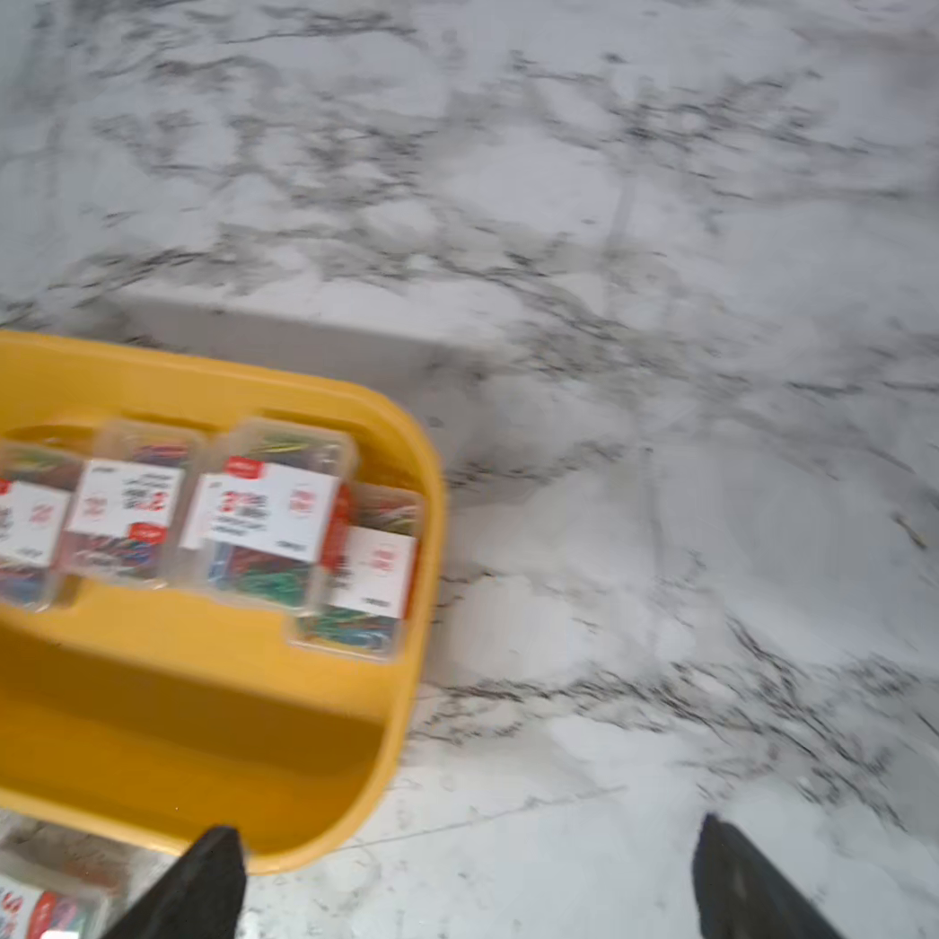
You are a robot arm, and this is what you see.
For alignment with the yellow tray near (138,715), would you move the gripper left or right? Answer in a sentence.
Answer: Pretty sure it's left.
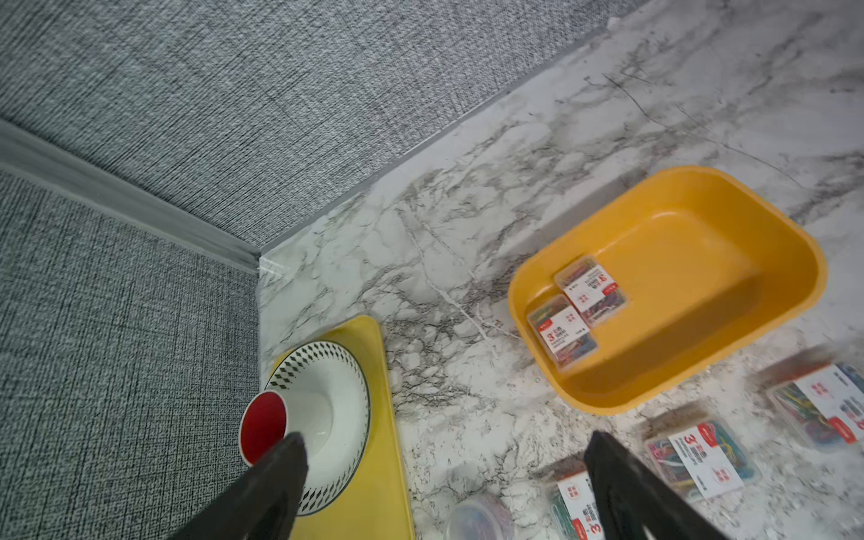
For alignment with the red label near (706,430), would you move the gripper left or right? Answer in a sentence.
Answer: Pretty sure it's right.
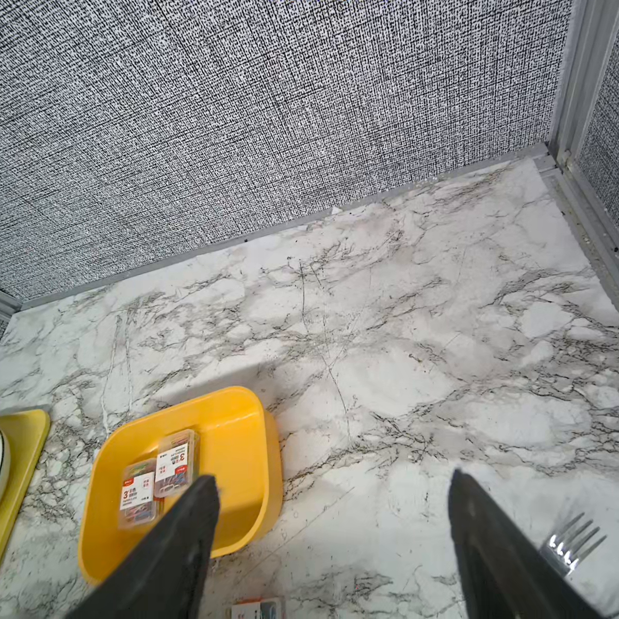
For alignment with the fork near (560,551), would you move the gripper left or right? Answer in a sentence.
Answer: Pretty sure it's right.
